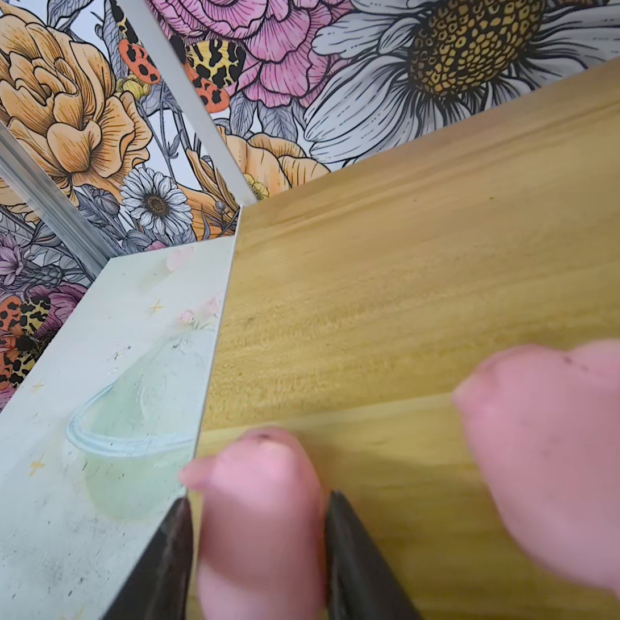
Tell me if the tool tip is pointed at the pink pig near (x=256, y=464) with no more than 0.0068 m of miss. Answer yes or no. no
